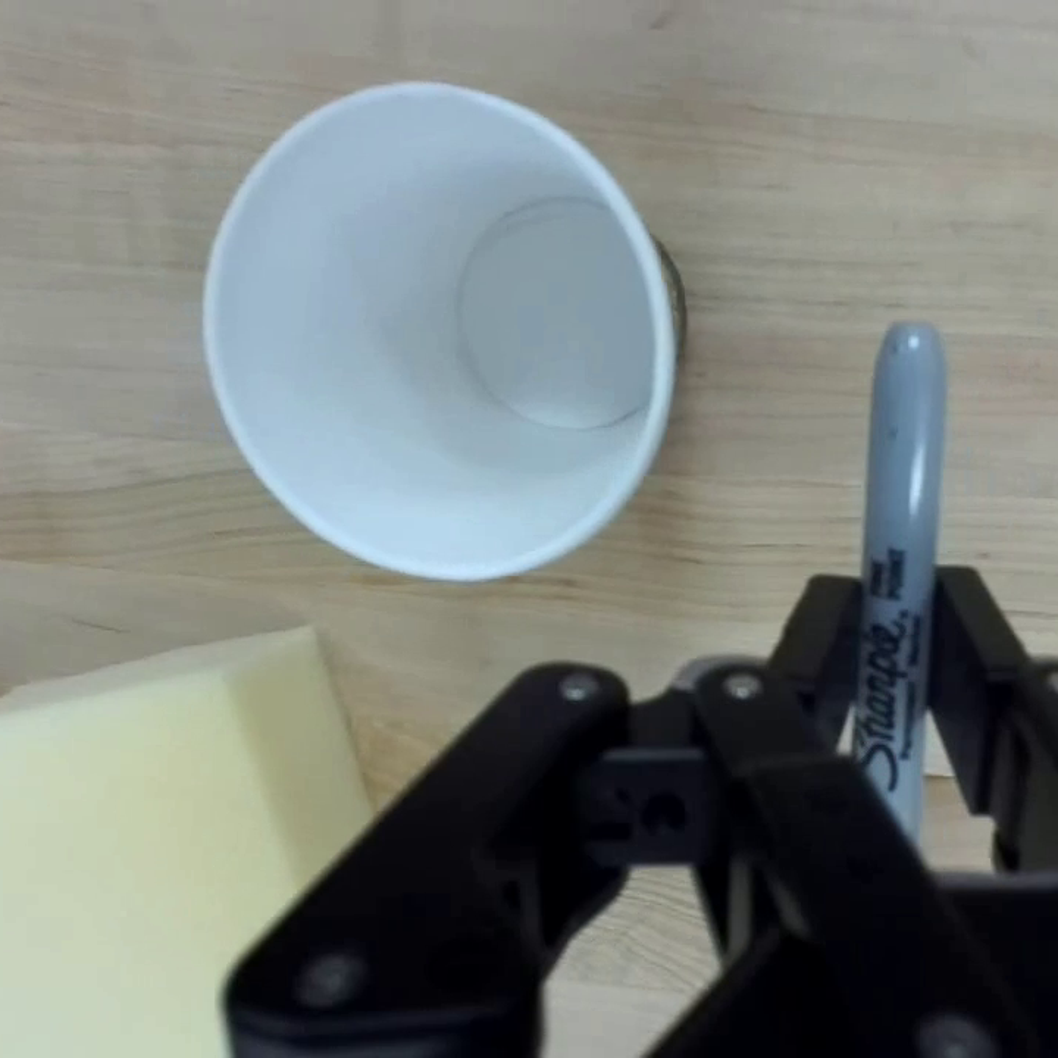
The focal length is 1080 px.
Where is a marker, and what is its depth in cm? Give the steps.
Pixel: (908, 440)
Opposite edges: (861, 579), (933, 584)
Span in pixels = sqrt((933 - 861)^2 + (584 - 579)^2) = 72 px
Real span: about 1.1 cm
Distance = focal length * real span / span in pixels = 1080 * 1.1 / 72 = 16.5 cm
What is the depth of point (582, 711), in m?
0.12
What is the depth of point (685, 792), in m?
0.12
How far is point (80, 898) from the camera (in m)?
0.29
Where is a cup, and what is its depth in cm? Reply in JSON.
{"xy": [362, 354], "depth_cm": 24.6}
